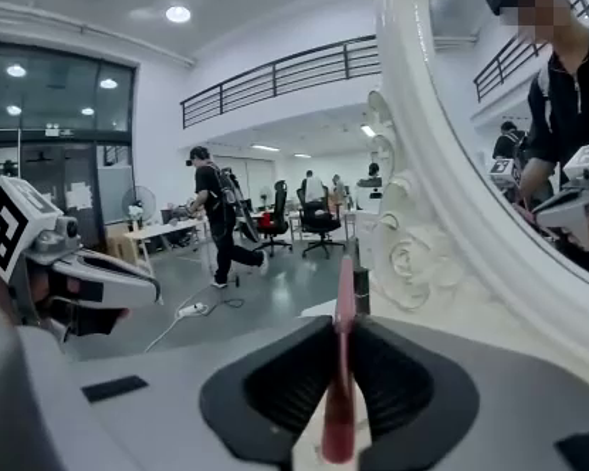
> Tell me the distance from the viewpoint to the slim pink stick @ <339, 385>.
A) 0.17m
B) 0.05m
C) 0.10m
D) 0.30m
C
> Length of the straight line joining the spot at pixel <446, 149> and the slim pink stick @ <339, 385>?
A) 0.40m
B) 0.22m
B
> How far is the spot at pixel <338, 375> to the spot at pixel <356, 75>?
A) 2.28m
B) 7.43m
C) 13.43m
D) 4.11m
D
> Give me the range from the camera to the spot at pixel <356, 75>.
A) 2.97m
B) 1.84m
A
> I want the one farther from the camera, the spot at pixel <446, 149> or the spot at pixel <395, 304>.
A) the spot at pixel <446, 149>
B) the spot at pixel <395, 304>
B
> From where this photo was taken, how far away is the spot at pixel <247, 118>?
A) 4.03m
B) 7.09m
A
